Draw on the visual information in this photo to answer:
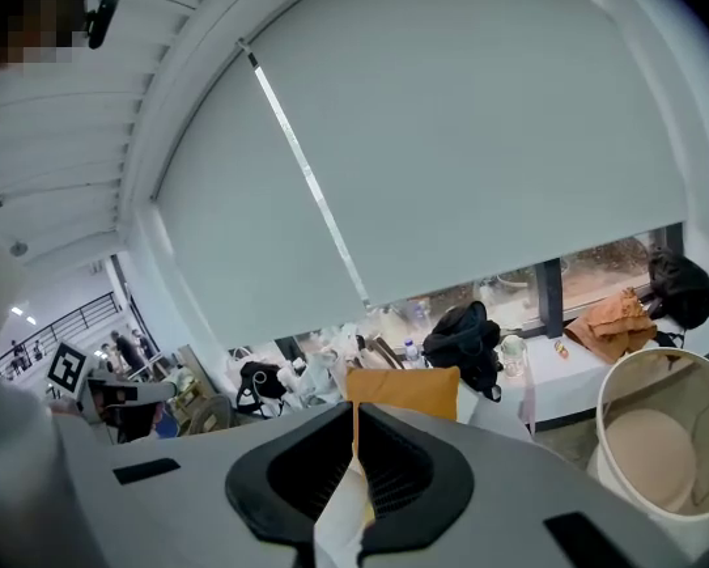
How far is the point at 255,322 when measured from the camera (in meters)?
1.34

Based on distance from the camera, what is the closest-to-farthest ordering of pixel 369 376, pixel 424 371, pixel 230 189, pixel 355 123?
pixel 424 371
pixel 369 376
pixel 355 123
pixel 230 189

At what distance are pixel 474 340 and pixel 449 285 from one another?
0.886 ft

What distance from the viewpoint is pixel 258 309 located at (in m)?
1.28

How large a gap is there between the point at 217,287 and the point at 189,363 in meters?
1.35

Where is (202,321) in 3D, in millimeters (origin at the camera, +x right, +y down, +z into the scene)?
(-1516, 337, 1662)

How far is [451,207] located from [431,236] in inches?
5.33

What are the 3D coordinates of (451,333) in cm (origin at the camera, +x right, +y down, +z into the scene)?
(38.1, 18.6, 70.7)

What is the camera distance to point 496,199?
61.3 centimetres

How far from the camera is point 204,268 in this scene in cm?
140.0

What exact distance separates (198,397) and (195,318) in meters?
0.81

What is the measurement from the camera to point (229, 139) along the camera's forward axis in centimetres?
93.6

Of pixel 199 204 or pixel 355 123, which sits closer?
pixel 355 123

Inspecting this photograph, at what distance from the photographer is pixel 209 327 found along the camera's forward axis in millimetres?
1696

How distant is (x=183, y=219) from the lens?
1328 millimetres

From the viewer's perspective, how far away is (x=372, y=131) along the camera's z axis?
69.8cm

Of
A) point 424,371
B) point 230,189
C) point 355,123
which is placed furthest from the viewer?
point 230,189

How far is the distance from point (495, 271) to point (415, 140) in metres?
0.59

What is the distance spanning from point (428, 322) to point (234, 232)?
137.8cm

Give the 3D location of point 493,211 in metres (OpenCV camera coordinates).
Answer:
(0.510, -0.279, 0.630)

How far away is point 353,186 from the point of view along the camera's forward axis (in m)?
0.80

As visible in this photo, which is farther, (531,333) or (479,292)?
(479,292)
